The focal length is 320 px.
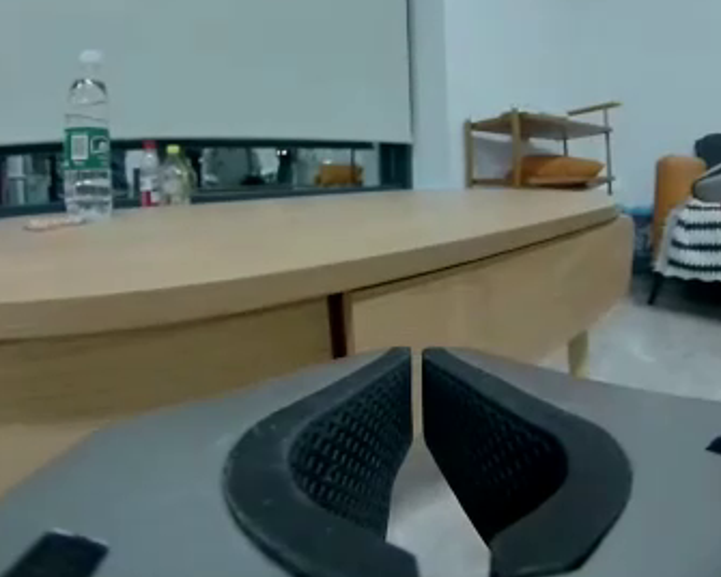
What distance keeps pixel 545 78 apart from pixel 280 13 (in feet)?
4.12

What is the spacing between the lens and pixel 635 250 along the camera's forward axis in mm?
1185

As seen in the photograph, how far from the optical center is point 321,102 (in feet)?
3.33

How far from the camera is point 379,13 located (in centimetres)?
97.9

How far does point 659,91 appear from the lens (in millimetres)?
966

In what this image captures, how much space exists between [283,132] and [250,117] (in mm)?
119

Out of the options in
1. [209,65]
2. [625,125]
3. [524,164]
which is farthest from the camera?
[625,125]

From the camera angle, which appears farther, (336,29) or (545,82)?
(545,82)

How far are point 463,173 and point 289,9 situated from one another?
88.8cm

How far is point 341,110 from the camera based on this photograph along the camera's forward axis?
1056mm

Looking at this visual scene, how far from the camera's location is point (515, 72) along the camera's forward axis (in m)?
1.09

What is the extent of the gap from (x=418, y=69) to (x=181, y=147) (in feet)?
3.07

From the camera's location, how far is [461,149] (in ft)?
3.56

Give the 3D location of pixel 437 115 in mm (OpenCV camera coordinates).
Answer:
(285, -642, 1067)

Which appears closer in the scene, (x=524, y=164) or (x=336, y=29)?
(x=336, y=29)

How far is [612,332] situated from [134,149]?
1.55m

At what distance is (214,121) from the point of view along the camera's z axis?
89.5 centimetres

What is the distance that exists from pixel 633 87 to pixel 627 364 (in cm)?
143.1

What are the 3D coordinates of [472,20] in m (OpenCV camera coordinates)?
(0.426, -1.035, 0.930)

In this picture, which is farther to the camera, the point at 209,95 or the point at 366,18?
the point at 366,18

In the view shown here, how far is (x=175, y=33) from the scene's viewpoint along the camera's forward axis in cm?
74.4

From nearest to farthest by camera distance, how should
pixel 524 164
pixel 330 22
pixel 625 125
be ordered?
pixel 330 22
pixel 524 164
pixel 625 125

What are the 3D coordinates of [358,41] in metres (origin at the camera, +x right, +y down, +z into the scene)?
(-0.035, -0.914, 0.990)
